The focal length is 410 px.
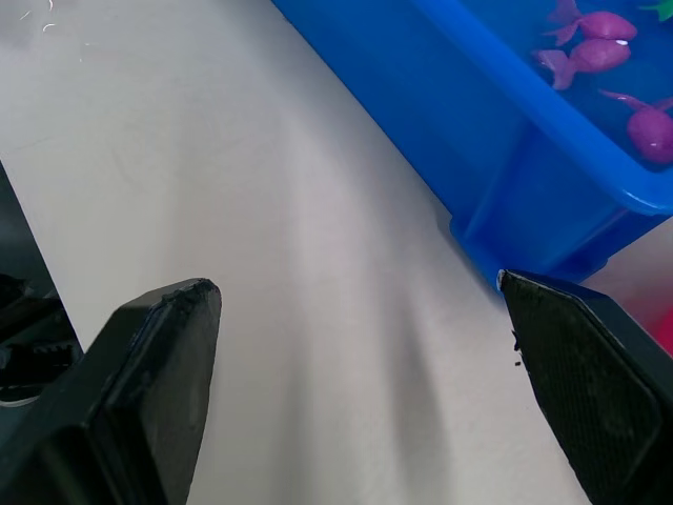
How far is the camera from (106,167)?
0.199 metres

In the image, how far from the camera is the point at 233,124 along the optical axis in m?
0.209

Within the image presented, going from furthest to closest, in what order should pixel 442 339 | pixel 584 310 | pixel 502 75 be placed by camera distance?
pixel 442 339
pixel 502 75
pixel 584 310

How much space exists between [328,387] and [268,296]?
4.4cm

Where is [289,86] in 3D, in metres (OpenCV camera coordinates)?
(-0.025, -0.087, 0.220)

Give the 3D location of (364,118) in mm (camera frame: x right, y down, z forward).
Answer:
(14, -67, 211)

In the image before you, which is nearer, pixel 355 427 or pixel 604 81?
pixel 355 427

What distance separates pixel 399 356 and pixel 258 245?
0.075m

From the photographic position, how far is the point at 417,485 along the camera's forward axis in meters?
0.136

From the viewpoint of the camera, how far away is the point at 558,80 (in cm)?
20.0

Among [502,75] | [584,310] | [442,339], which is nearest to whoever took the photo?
[584,310]

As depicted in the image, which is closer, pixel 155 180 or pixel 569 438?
pixel 569 438

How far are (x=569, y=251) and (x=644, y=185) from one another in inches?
1.50

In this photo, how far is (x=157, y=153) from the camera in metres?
0.202

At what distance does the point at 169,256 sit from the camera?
177mm

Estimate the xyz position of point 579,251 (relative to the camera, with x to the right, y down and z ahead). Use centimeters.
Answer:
(8.1, 0.1, 13.6)

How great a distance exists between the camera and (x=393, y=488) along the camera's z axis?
13.5cm

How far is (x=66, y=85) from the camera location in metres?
0.225

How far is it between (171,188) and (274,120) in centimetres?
6.2

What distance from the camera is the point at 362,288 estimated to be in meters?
0.169

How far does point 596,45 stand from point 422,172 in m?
0.107

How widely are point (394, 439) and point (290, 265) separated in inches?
3.08

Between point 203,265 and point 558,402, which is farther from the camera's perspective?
point 203,265
